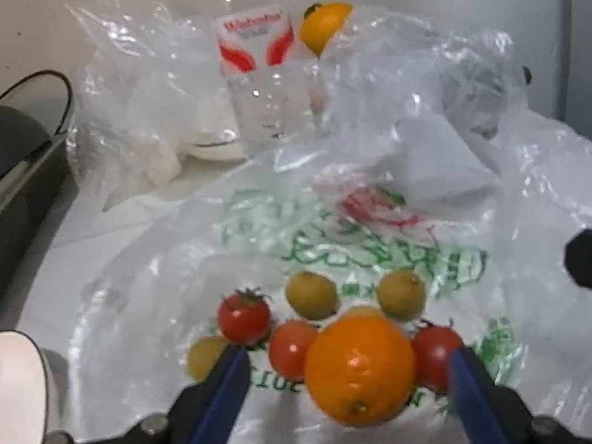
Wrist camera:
- Would you need to subtract from the plastic bag @ column 153, row 90's x-coordinate to reach the centre's x?
= no
- A puck slides from the plastic bag @ column 153, row 90 horizontally toward the right border of the image. Will it go over the image's central vertical line?
= yes
